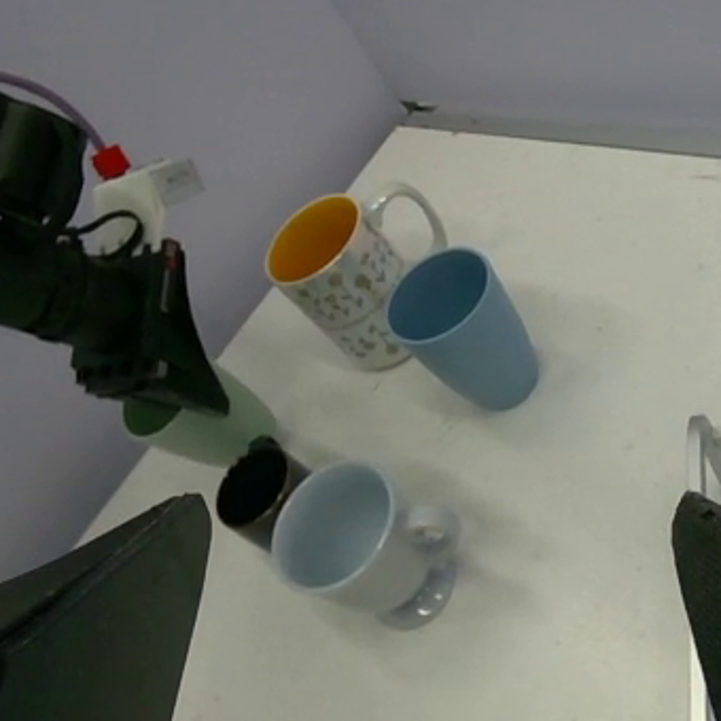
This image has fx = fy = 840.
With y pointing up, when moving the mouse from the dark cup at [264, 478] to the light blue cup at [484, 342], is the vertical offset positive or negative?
positive

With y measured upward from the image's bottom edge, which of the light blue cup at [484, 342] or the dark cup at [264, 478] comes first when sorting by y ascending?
the dark cup

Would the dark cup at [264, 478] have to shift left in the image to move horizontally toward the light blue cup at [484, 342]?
no

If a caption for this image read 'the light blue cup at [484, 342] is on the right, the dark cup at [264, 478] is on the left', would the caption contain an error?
no

